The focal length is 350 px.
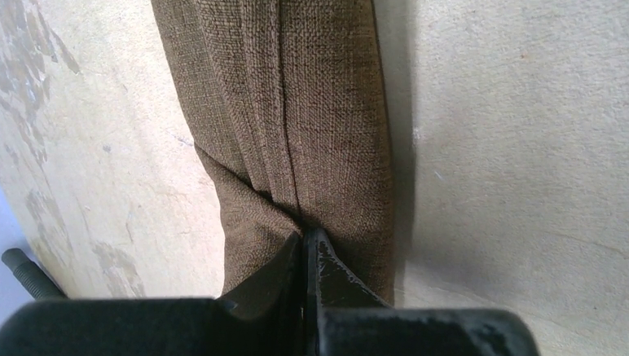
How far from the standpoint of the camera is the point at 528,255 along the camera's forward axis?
109 millimetres

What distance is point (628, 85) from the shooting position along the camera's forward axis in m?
0.081

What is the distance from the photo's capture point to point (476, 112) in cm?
10.3

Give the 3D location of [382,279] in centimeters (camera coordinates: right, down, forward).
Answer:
(2.7, 4.0, 13.6)

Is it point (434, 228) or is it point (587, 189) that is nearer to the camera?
point (587, 189)

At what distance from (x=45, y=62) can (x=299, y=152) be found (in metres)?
0.244

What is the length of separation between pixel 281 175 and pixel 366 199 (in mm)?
33

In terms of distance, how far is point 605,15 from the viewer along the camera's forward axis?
0.260 feet

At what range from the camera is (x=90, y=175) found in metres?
0.283

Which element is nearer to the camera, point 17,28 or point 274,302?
point 274,302

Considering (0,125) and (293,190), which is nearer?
(293,190)

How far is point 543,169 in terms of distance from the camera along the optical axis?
0.321 feet

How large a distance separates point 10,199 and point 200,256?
1.258 feet

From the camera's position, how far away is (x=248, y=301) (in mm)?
78

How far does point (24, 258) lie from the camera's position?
48.0 centimetres

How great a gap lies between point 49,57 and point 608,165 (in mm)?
321

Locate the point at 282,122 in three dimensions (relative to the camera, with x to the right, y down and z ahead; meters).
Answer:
(-0.011, -0.019, 0.121)
